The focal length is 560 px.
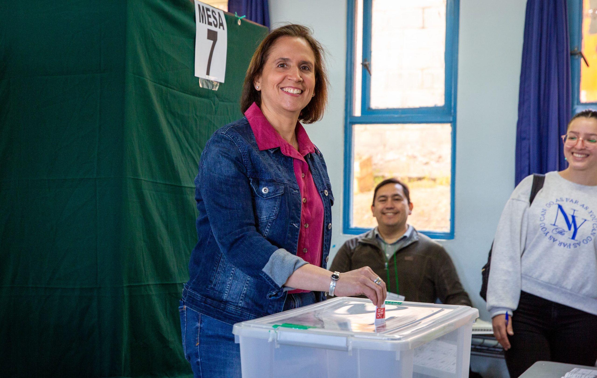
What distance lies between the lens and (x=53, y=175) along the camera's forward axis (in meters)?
2.29

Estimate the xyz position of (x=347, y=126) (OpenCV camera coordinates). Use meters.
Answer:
(0.33, -0.42, 3.72)

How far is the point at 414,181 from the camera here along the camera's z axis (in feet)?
12.0

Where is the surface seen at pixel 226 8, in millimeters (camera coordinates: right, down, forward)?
(-511, -1278, 3965)

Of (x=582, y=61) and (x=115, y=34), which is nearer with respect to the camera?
(x=115, y=34)

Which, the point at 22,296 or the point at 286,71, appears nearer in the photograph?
the point at 286,71

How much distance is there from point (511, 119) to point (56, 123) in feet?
8.19

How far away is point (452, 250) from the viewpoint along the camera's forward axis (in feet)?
11.3

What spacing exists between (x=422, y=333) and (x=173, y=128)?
1.84m

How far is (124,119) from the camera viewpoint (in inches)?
89.2

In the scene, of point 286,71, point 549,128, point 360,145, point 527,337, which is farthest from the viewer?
point 360,145

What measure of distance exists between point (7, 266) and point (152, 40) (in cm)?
112

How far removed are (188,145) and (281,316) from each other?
5.43ft

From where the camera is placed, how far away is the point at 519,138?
3230mm

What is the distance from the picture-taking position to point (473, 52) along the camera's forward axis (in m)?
3.41

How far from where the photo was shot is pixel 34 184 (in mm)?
2299

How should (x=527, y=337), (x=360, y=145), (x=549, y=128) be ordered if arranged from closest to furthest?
(x=527, y=337)
(x=549, y=128)
(x=360, y=145)

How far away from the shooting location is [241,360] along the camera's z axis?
1091mm

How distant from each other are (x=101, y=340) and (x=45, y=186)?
0.67 m

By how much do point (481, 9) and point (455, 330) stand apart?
273cm

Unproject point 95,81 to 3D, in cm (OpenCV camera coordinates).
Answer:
(-83, -44, 228)

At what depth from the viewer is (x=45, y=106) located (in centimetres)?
230

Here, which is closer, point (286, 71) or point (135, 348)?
point (286, 71)
